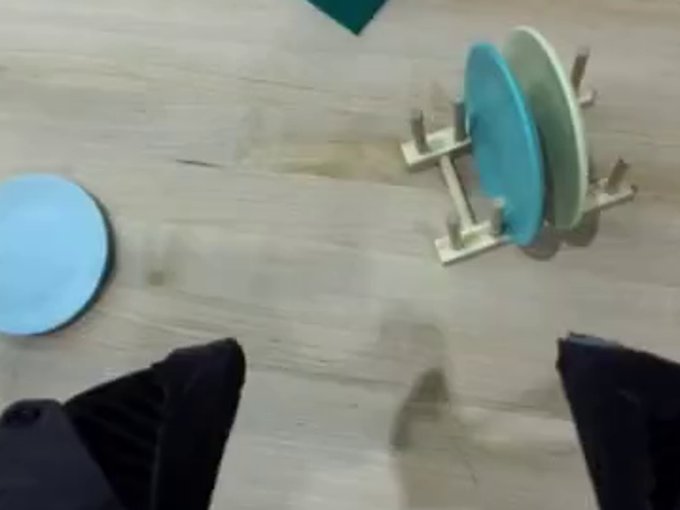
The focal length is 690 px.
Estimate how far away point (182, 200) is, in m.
0.48
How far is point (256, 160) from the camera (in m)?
0.48
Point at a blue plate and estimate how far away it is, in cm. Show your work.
Location: (33, 241)
Opposite edges: (32, 175), (32, 332)
Apparent size = 332 - 175 = 157 px
True size: about 11.3 cm
Distance = focal length * true size / apparent size = 690 * 11.3 / 157 = 49.7 cm
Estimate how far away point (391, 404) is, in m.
0.44
